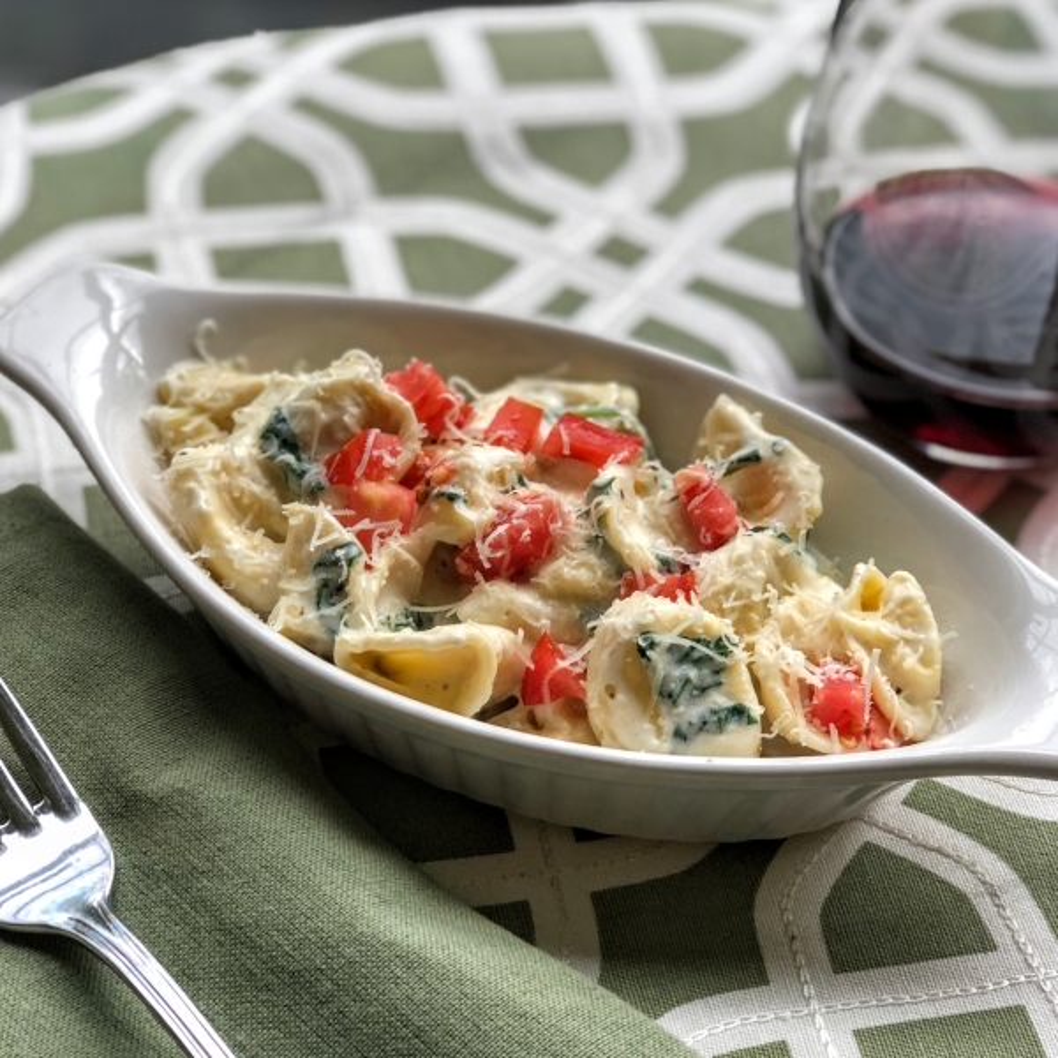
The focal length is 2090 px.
### How far does the diced tomato near <514, 538> extend at its longest?
a. 3.1 inches
b. 5.5 inches
c. 1.8 inches
d. 1.0 inches
d

